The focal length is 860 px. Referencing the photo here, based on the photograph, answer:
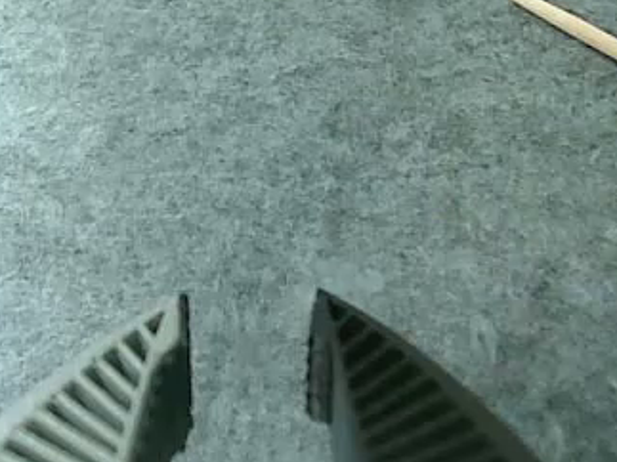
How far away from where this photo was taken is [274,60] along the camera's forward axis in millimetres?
282

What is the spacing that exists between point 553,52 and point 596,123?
0.030 metres

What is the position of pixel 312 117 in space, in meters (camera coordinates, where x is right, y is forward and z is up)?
(0.001, 0.269, 0.036)

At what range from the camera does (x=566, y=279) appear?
0.235 meters

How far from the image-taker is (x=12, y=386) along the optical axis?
23.2cm

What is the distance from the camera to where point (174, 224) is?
0.254 metres

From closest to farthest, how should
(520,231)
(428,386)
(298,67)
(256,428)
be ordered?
(428,386) < (256,428) < (520,231) < (298,67)

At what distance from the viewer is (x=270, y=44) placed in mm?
286

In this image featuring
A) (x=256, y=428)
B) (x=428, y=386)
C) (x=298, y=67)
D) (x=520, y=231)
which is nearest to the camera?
(x=428, y=386)

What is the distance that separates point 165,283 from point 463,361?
3.32 inches

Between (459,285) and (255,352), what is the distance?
0.058 metres

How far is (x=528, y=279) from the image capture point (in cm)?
23.6

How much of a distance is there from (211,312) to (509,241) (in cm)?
8.4

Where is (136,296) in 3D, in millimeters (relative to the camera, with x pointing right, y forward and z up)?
(-49, 242, -19)

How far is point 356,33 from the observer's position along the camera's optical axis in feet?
0.937

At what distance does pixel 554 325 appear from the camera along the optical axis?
229 millimetres

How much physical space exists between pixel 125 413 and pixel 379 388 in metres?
0.032

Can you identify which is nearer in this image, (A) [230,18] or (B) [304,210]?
(B) [304,210]

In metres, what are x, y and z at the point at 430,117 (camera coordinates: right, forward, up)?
(0.038, 0.266, 0.035)

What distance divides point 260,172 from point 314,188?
1.7 cm

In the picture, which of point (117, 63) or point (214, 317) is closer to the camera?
point (214, 317)

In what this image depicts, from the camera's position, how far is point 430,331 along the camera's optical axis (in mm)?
231

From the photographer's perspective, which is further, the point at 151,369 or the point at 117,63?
the point at 117,63
